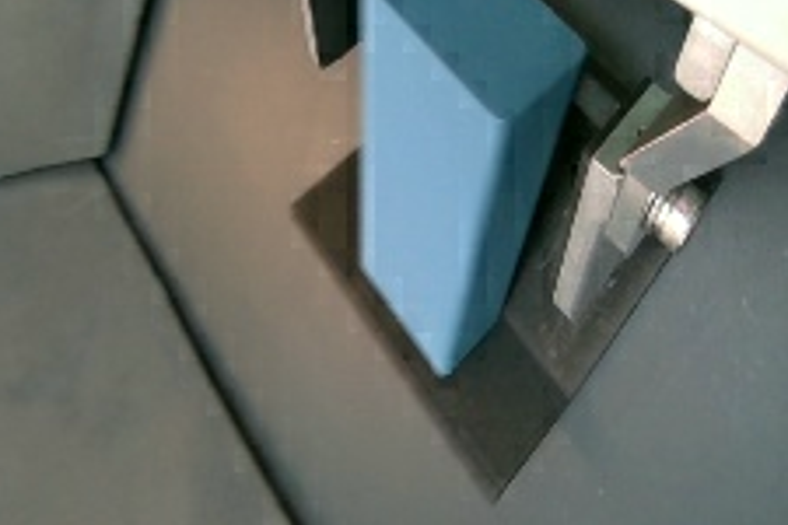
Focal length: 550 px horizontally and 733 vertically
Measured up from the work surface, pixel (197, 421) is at 2cm.
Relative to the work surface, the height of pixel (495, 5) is 7cm.
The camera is 20cm above the work surface.
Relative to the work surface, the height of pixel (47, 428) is 7cm.
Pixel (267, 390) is 0cm above the work surface.
